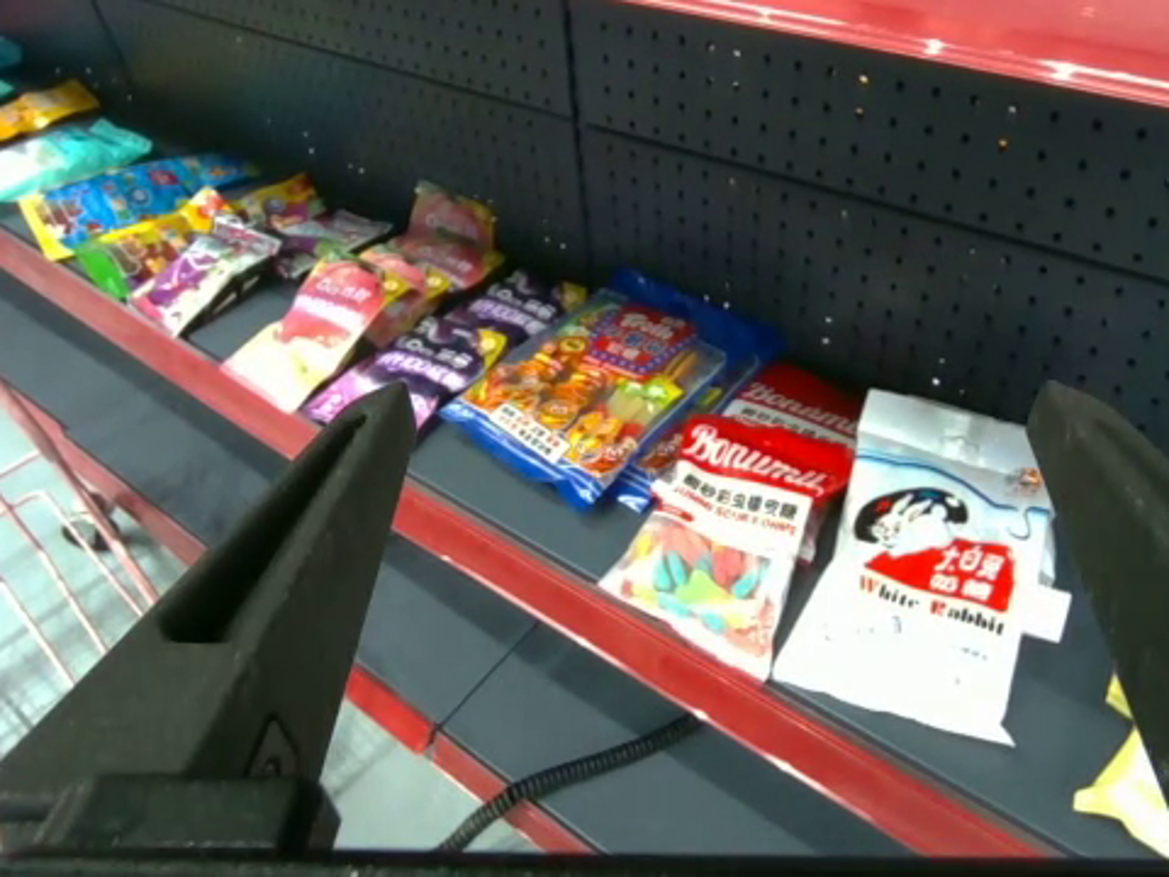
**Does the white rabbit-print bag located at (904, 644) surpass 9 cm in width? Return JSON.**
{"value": true}

